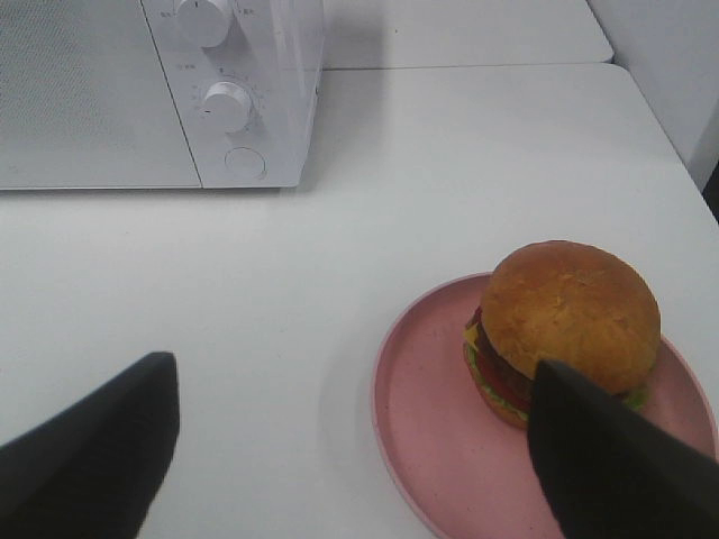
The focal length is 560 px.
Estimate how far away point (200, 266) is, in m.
0.47
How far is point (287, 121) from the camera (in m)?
0.47
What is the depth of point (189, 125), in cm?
47.8
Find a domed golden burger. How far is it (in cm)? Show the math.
Location: (567, 316)
Edge pixels: (464, 347), (660, 314)
Size in the image = √((660 - 464)² + (347 - 314)²) = 199 px
Physical size ≈ 11.5 cm
Distance from the camera = focal length × physical size / size in the image = 560 × 11.5 / 199 = 32.4 cm
